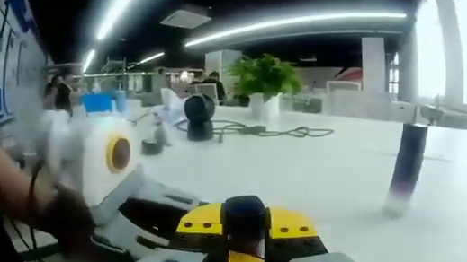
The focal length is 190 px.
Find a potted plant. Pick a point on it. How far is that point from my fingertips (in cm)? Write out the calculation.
Where the fingertips would meet: at (270, 193), depth ~ 12.8 cm
Potted plant: at (265, 77), depth ~ 83.1 cm
Forward = object depth - fingertip depth = 83.1 - 12.8 = 70.3 cm
Right of the fingertips ~ 3.9 cm
Down from the fingertips ~ -22.4 cm
Distance = sqrt(forward**2 + right**2 + down**2) = sqrt(70.3**2 + 3.9**2 + (-22.4)**2) = 73.9 cm
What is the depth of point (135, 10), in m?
2.796
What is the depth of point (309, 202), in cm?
23.6
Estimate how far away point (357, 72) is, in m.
4.606
